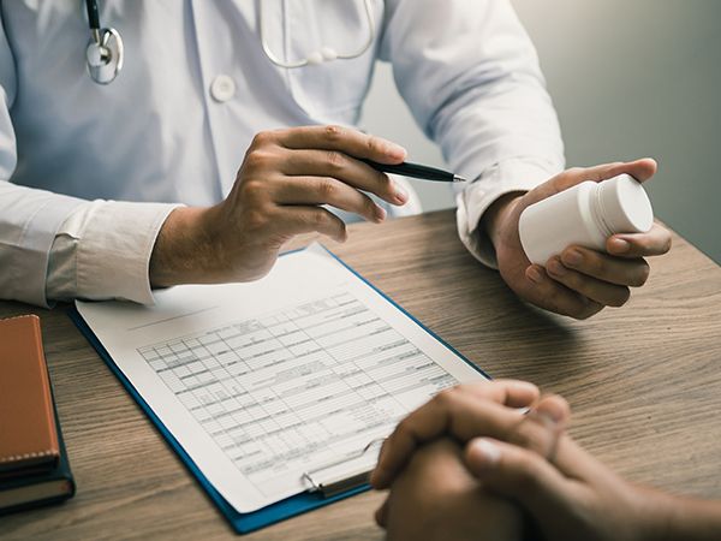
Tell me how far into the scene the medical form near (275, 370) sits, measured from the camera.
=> It's roughly 93.8 centimeters from the lens.
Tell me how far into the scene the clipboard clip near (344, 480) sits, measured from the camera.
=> It's roughly 83.3 centimeters from the lens.
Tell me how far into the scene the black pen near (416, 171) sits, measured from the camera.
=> It's roughly 97.1 centimeters from the lens.
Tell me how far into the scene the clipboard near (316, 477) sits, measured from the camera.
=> It's roughly 83.8 centimeters from the lens.
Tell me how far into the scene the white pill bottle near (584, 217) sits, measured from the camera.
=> It's roughly 92.3 centimeters from the lens.
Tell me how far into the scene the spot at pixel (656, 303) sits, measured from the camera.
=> It's roughly 102.8 centimeters from the lens.
